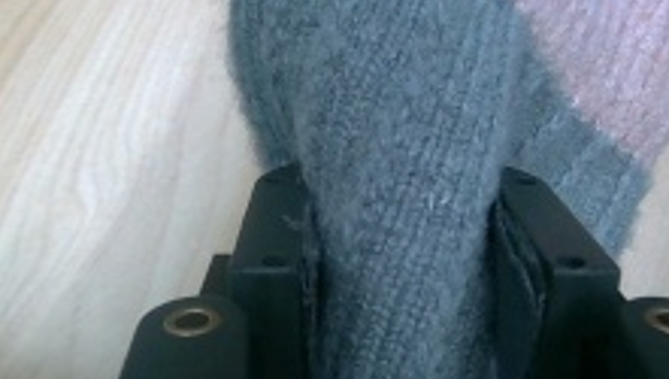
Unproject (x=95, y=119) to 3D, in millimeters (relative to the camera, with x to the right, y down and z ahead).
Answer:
(-95, -27, 265)

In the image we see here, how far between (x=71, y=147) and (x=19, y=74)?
1.55 inches

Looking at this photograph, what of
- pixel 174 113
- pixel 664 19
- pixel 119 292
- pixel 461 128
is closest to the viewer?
pixel 461 128

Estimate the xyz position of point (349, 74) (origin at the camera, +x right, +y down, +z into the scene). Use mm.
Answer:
(2, -17, 101)

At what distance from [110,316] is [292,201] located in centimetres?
16.6

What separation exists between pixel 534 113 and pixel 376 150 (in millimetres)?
37

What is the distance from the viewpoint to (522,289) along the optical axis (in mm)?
85

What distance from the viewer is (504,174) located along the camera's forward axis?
0.351ft

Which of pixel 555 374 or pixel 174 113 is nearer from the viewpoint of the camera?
pixel 555 374

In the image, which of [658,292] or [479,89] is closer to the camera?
[479,89]

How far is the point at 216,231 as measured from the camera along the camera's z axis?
0.251m

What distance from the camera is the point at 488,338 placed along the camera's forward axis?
9.5cm

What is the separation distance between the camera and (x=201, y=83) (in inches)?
10.67

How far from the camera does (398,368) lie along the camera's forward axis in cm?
9.1

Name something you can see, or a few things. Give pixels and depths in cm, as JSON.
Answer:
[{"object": "sock", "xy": [398, 277], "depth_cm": 9.3}]

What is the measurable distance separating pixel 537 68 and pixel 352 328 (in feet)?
0.188

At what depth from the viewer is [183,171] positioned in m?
0.259

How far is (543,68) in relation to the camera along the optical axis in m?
0.117
